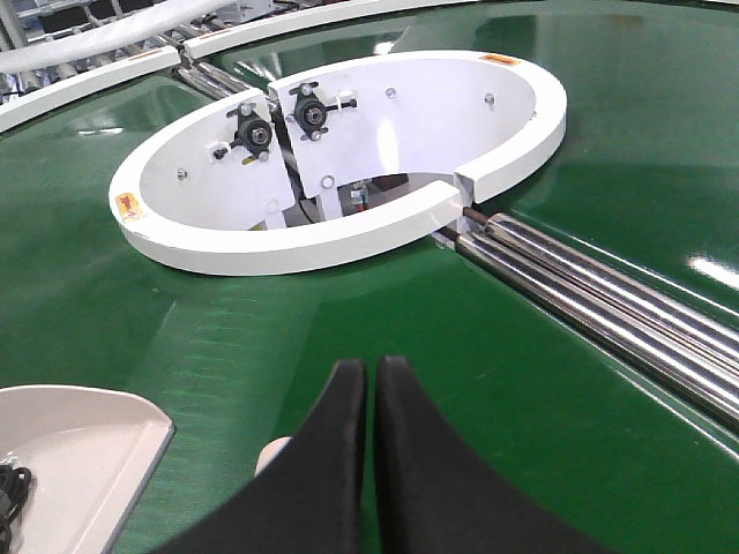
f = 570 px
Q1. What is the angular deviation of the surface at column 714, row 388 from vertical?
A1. 88 degrees

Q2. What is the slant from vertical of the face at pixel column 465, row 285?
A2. 90 degrees

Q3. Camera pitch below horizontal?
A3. 36 degrees

